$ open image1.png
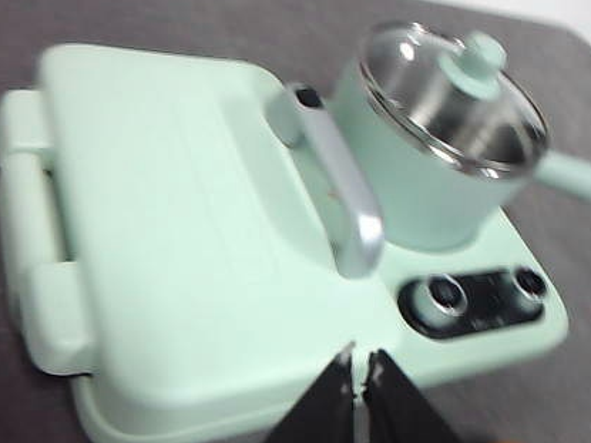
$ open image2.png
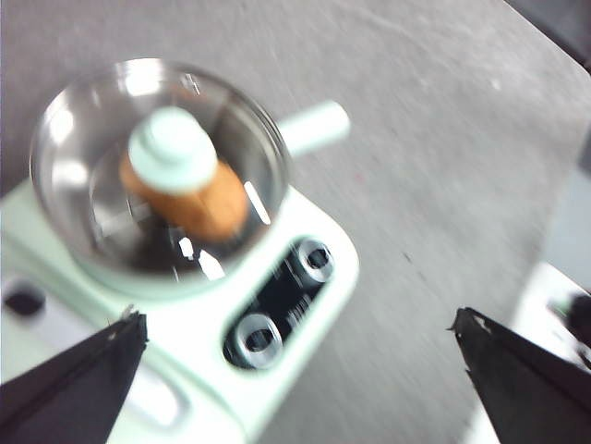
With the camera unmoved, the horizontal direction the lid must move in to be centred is right.
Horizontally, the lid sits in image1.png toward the right.
